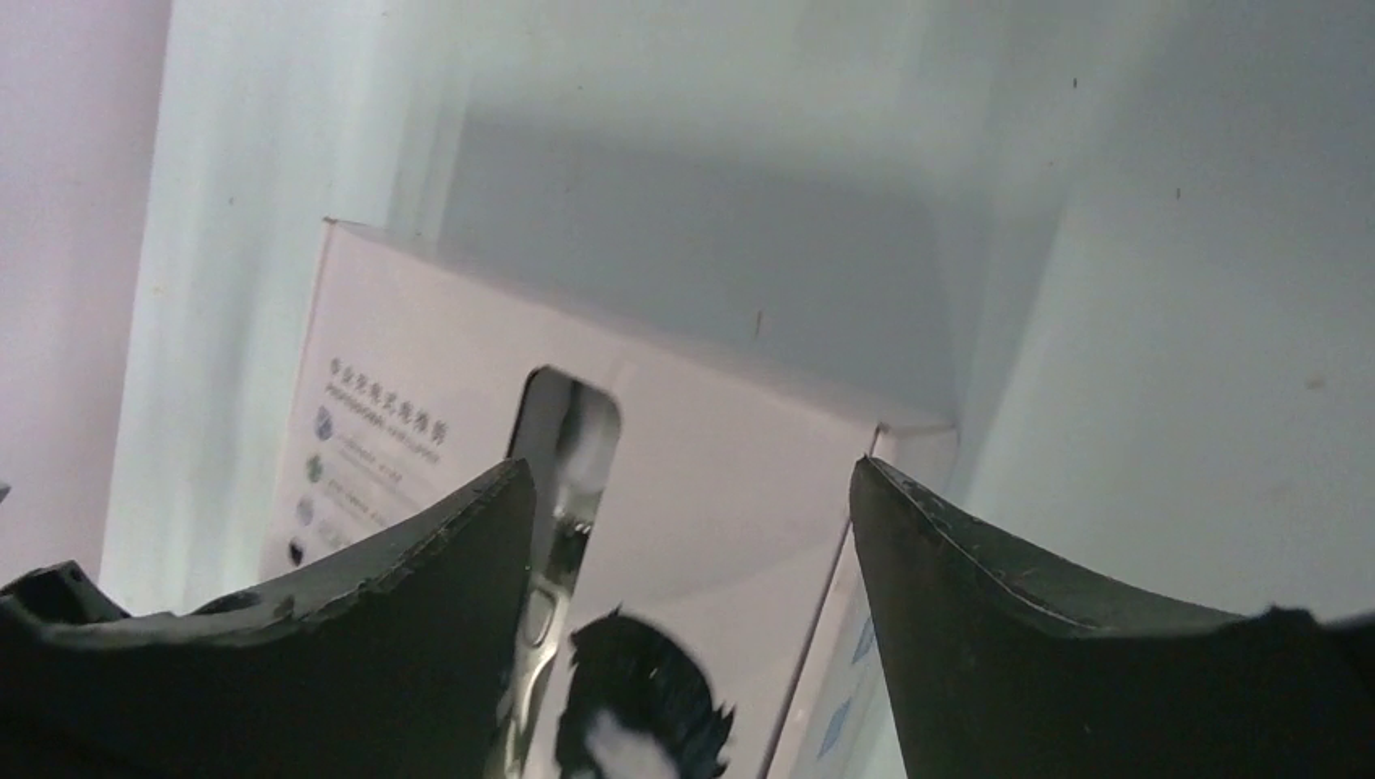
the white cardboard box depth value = 18 centimetres
